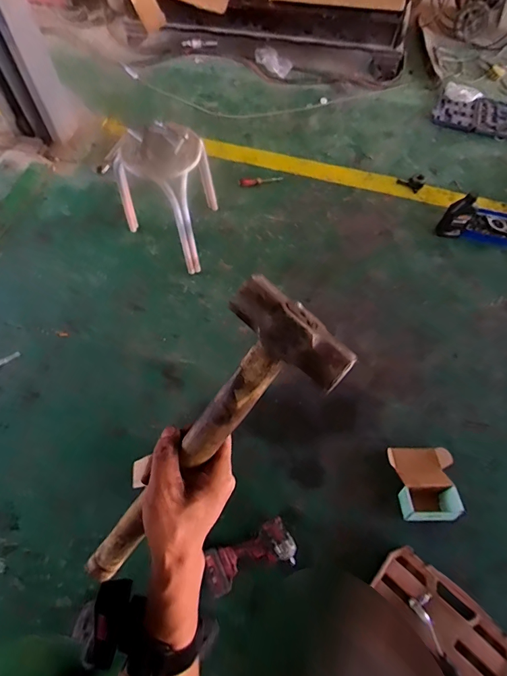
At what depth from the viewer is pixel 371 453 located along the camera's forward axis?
4.320 ft

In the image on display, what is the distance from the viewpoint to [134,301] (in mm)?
1615

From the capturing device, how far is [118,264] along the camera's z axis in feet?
5.549

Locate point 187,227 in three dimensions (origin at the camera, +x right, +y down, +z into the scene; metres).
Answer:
(-0.245, -0.408, 1.441)

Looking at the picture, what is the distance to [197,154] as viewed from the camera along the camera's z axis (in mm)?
1321

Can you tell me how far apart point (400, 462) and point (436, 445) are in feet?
0.467

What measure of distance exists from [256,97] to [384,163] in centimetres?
82.5

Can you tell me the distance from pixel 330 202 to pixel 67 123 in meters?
1.337

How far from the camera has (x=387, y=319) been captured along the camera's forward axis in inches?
62.68

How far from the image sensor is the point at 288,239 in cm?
171.2

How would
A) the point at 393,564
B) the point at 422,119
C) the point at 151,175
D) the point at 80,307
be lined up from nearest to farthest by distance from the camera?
the point at 393,564, the point at 151,175, the point at 80,307, the point at 422,119

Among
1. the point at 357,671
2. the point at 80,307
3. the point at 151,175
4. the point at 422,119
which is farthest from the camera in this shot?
the point at 422,119

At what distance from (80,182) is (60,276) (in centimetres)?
51.7

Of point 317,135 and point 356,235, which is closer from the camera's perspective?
point 356,235

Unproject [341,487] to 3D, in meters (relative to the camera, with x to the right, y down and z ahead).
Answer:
(0.293, 0.497, 1.302)

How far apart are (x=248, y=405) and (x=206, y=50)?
263.6 centimetres

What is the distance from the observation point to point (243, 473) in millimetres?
1346

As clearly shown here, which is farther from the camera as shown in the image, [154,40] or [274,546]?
[154,40]

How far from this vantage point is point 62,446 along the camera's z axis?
130.3cm

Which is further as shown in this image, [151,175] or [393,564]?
[151,175]

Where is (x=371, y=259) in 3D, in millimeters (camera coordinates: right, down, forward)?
(489, -326, 1626)

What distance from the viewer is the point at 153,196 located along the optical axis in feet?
5.837

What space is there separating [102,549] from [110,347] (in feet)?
3.651
